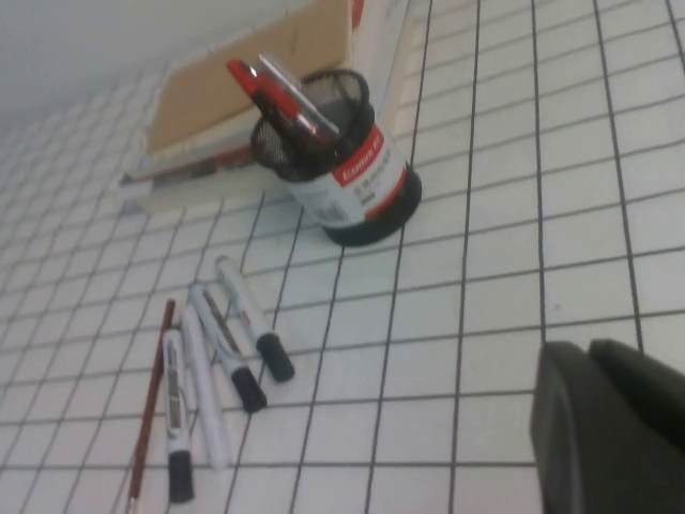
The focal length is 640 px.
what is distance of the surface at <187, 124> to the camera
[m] 0.577 m
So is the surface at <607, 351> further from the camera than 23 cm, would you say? no
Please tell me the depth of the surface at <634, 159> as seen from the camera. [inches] 15.8 in
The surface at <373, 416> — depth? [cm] 38.8 cm
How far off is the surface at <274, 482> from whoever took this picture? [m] 0.395 m
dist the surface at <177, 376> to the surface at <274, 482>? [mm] 121 mm
